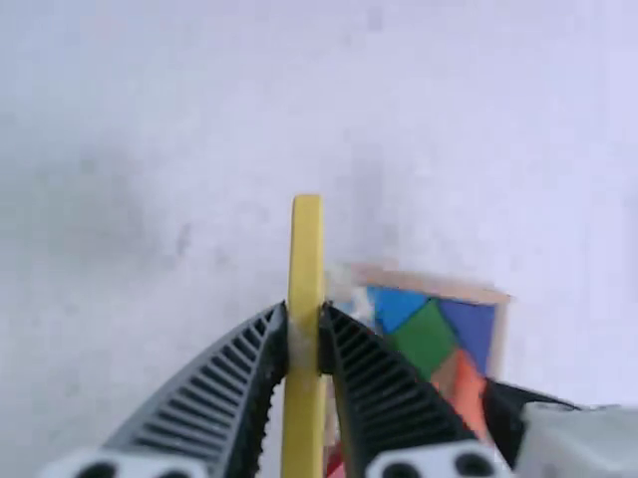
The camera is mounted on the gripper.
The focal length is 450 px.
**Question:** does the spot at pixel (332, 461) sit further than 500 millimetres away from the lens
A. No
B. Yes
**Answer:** A

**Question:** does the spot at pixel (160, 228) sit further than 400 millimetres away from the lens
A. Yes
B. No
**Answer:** B

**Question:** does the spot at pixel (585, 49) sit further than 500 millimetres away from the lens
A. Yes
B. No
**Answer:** B

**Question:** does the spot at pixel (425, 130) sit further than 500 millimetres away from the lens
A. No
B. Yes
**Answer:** A

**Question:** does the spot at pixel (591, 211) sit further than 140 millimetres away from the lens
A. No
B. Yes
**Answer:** B

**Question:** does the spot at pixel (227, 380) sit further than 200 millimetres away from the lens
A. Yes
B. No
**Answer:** B

